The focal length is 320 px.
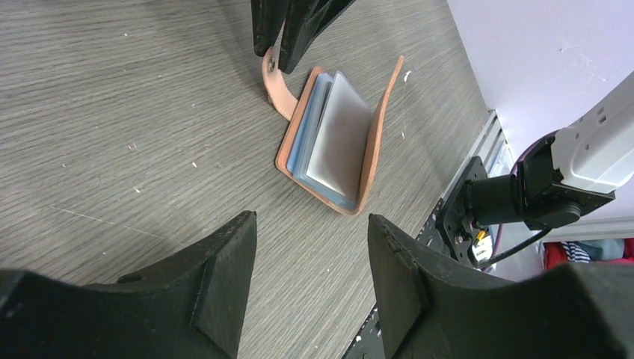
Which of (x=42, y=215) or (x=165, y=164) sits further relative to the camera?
(x=165, y=164)

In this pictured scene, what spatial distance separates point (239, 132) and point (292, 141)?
0.138ft

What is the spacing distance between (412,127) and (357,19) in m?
0.137

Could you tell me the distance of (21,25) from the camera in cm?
14.2

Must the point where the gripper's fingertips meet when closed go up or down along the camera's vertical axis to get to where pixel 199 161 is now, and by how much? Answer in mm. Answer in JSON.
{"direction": "up", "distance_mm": 29}

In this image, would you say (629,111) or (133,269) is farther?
(629,111)

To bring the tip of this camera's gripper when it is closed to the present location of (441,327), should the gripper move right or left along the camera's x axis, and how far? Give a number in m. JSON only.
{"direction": "right", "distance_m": 0.027}

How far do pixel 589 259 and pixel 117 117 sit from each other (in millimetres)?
836

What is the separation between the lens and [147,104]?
0.573ft

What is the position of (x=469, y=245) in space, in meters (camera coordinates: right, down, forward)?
(0.193, 0.081, 0.407)

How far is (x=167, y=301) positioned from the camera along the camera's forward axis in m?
0.061

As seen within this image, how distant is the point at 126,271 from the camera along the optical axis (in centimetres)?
15.2

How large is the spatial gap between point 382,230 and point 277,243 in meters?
0.113

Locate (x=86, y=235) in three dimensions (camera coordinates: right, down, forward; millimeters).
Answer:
(-104, 24, 144)

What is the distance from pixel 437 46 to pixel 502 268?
360 mm

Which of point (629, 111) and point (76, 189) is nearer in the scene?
point (76, 189)

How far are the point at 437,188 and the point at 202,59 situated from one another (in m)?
0.312

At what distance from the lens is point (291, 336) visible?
0.688ft

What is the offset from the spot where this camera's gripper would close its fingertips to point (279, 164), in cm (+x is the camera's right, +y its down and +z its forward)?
(-2.3, -3.0, 7.8)

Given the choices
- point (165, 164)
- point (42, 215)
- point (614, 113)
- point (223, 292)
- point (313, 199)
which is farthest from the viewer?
point (614, 113)

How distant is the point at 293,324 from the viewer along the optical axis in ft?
0.697

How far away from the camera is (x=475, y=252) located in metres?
0.410

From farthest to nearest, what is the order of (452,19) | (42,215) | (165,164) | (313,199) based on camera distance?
(452,19) > (313,199) > (165,164) > (42,215)

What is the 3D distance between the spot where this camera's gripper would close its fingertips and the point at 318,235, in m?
0.098

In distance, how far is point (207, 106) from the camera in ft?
0.656

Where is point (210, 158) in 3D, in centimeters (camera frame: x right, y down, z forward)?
(-6.4, -1.4, 19.5)

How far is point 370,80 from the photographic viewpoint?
0.342m
